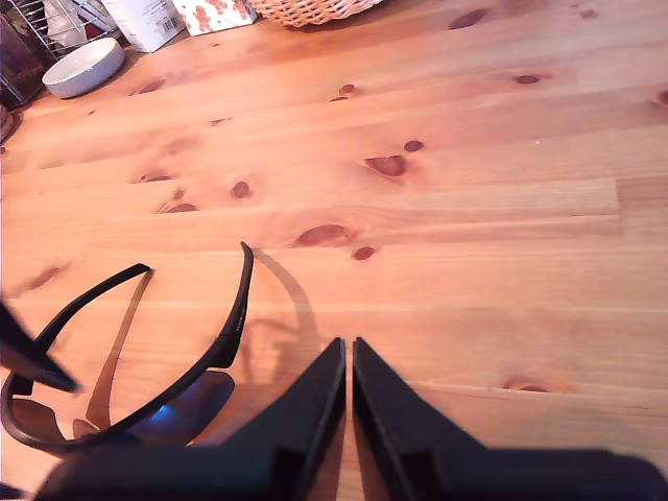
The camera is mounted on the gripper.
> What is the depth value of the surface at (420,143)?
about 37.9 centimeters
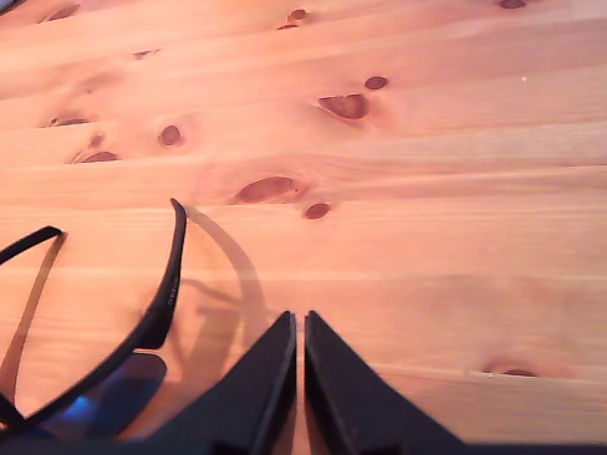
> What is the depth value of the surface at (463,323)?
about 25.1 centimeters
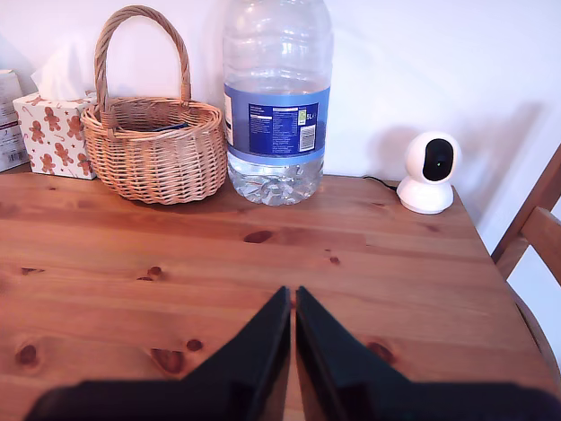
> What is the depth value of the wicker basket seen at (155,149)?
about 58.5 centimeters
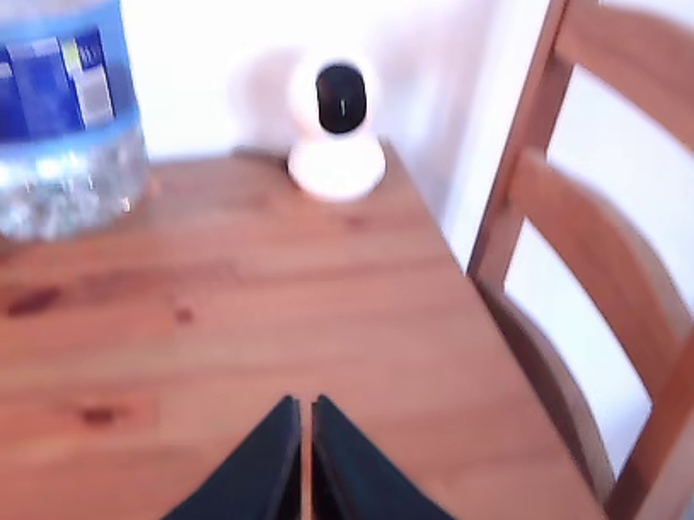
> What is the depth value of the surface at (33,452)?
about 43.3 centimeters
